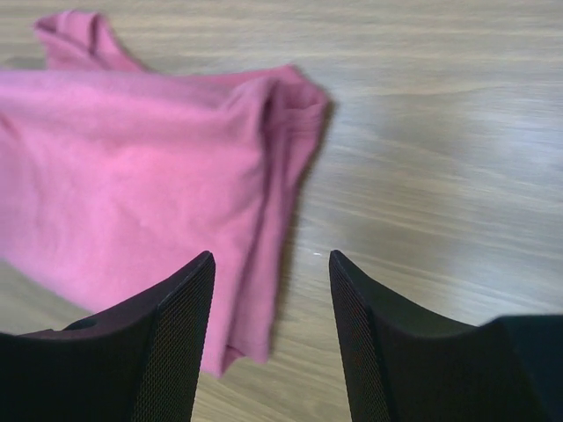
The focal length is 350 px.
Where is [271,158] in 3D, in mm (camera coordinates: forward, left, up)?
(215, 7, 34)

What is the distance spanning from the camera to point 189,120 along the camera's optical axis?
21.3 cm

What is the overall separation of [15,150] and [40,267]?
0.102m

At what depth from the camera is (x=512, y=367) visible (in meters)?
0.036

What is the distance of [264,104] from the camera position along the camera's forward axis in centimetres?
20.2

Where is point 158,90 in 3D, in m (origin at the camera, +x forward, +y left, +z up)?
(0.220, 0.079, 0.078)

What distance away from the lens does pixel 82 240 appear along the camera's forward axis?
28.1 cm

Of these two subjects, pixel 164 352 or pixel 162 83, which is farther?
pixel 162 83

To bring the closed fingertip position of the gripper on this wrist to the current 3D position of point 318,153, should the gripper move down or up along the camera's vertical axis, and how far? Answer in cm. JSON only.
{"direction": "up", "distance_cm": 5.7}

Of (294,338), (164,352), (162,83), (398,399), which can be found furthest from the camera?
(294,338)

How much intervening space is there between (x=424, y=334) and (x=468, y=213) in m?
0.154

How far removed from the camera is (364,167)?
0.209 m

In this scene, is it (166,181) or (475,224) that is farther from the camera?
(166,181)

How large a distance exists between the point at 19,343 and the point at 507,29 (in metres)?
0.219

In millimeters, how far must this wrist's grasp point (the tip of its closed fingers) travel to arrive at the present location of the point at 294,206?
86

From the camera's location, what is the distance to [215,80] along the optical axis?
0.234 m

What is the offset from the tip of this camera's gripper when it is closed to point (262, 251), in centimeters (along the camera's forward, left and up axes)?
(7.6, 0.8, -0.5)

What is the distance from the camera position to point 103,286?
26.9cm

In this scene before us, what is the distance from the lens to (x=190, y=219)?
23.6 cm

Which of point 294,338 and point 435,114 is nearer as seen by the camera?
point 435,114

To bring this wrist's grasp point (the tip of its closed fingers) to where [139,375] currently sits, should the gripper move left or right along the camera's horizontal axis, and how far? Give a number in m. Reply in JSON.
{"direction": "left", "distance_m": 0.026}

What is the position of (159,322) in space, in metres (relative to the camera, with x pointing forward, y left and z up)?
(0.086, 0.031, -0.027)

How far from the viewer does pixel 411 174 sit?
0.199m

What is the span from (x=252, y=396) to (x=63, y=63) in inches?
12.26

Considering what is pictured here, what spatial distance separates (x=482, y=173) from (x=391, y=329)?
0.152 meters

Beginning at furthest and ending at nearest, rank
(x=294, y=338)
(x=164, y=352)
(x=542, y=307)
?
(x=294, y=338) → (x=542, y=307) → (x=164, y=352)

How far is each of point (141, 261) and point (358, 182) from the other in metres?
0.167
